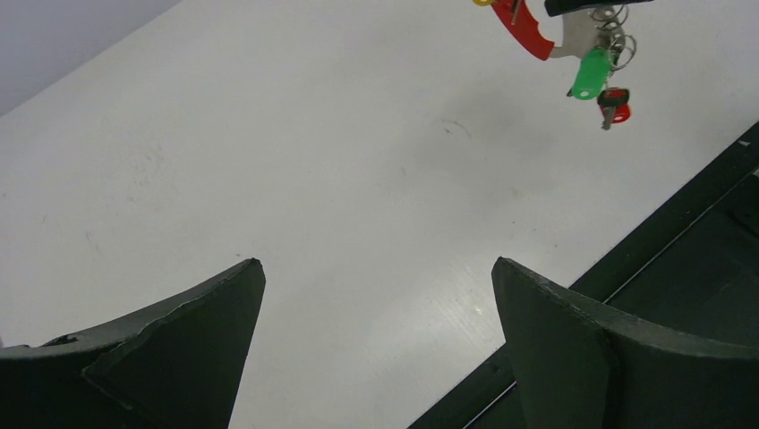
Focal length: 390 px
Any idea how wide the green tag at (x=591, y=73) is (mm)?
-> 21 millimetres.
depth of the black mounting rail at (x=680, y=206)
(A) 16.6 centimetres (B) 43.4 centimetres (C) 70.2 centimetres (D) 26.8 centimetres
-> (B) 43.4 centimetres
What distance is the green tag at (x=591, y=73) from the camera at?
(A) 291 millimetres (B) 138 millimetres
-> (A) 291 millimetres
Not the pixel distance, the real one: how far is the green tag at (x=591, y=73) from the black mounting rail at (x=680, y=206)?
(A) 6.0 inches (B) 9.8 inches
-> (B) 9.8 inches
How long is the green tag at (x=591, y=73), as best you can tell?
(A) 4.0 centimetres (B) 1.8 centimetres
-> (A) 4.0 centimetres
